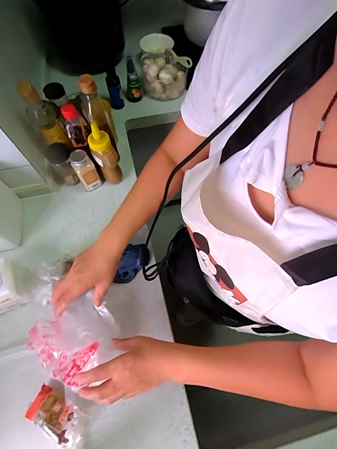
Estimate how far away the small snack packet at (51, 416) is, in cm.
43.5
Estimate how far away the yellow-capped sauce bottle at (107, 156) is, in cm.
59.2
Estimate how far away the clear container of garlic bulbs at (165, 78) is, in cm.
80.9
